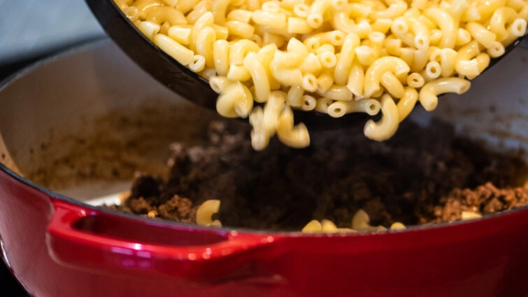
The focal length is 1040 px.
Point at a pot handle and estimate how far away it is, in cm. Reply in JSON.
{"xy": [157, 247], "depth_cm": 45.7}
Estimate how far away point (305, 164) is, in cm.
66.4
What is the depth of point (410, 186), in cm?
66.8
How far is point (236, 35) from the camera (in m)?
0.602
